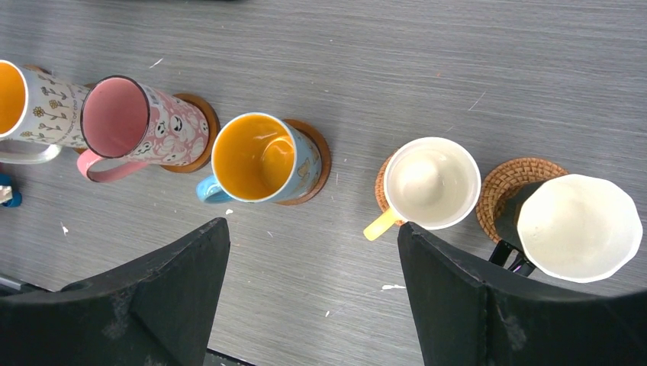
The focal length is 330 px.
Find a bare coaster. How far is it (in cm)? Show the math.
Location: (519, 171)
Edges: (479, 221), (542, 159)
Size in pixels = sqrt((542 - 479)**2 + (221 - 159)**2) = 88 px
Real size ~ 9.4 cm
Depth = focal length * real size / size in pixels = 330 * 9.4 / 88 = 35.2 cm
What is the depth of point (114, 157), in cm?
33.7
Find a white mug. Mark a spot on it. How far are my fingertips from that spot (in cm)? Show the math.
Where the fingertips would meet: at (312, 227), depth ~ 14.9 cm
White mug: at (578, 224), depth ~ 27.8 cm
Forward = object depth - fingertip depth = 27.8 - 14.9 = 12.9 cm
Right of the fingertips ~ 22.4 cm
Down from the fingertips ~ 1.4 cm
Distance = sqrt(forward**2 + right**2 + down**2) = sqrt(12.9**2 + 22.4**2 + 1.4**2) = 25.9 cm
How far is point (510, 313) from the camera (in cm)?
6.3
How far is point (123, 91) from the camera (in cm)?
34.8
